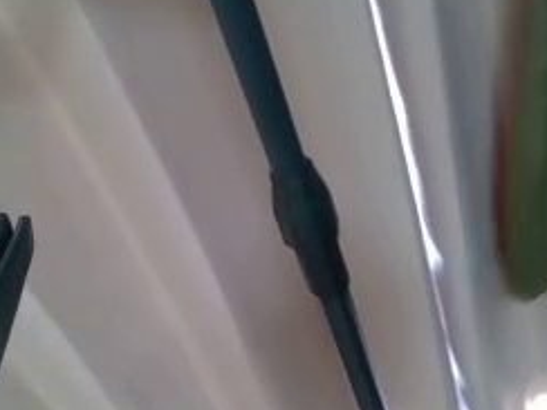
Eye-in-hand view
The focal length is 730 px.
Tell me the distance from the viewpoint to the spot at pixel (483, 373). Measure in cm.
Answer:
Estimated at 94.2 cm.
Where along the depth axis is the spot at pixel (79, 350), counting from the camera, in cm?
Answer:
The depth is 79.3 cm.
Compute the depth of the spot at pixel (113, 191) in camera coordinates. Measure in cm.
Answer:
About 69.0 cm from the camera.
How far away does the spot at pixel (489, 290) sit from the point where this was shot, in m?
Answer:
That's 0.843 m.
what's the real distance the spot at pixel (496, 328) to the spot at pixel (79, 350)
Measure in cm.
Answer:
49.8 cm or so.
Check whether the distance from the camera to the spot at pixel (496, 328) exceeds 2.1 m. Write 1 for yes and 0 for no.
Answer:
0
